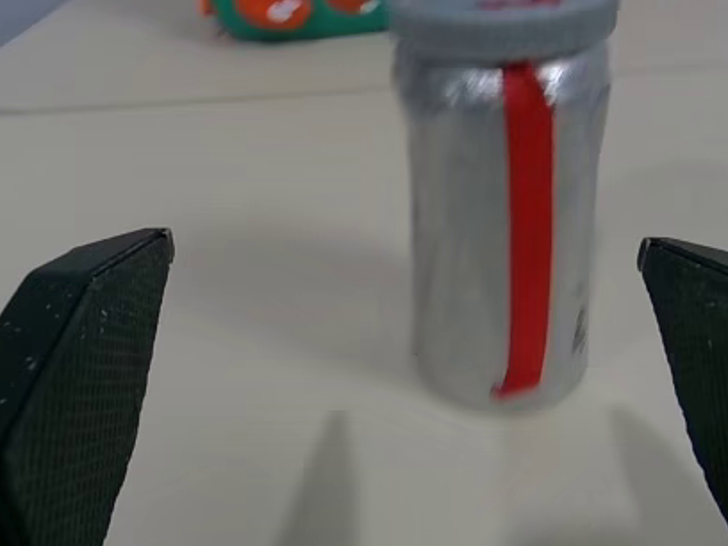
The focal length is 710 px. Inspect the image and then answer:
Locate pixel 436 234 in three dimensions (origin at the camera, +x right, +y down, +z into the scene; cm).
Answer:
(1.8, -1.0, 17.4)

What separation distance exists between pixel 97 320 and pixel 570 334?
138 mm

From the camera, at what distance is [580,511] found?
0.550 ft

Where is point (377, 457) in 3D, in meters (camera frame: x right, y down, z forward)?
(0.003, 0.047, 0.186)

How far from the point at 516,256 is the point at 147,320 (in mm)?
99

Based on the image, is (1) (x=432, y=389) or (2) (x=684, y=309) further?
(1) (x=432, y=389)

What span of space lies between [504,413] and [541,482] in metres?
0.023

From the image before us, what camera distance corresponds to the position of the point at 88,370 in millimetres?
72

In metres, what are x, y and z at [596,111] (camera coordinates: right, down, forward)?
(0.052, -0.036, 0.155)

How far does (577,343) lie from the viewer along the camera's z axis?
7.47 inches

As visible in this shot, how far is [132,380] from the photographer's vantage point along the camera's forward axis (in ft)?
0.283

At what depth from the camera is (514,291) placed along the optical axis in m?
0.173

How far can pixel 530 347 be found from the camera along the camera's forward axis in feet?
0.600

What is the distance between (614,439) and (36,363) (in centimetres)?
15.3

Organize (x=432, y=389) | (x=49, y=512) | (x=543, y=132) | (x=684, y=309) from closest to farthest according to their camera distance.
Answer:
(x=49, y=512) < (x=684, y=309) < (x=543, y=132) < (x=432, y=389)

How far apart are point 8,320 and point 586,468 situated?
0.145 m

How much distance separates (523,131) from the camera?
150 mm

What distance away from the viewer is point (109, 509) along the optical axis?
0.079 metres

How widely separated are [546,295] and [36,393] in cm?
13.4

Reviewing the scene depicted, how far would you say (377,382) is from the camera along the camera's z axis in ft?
0.674

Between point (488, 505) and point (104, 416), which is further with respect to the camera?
point (488, 505)

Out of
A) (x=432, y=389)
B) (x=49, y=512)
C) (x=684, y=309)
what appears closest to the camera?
(x=49, y=512)

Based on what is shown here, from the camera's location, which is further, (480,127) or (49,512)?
(480,127)
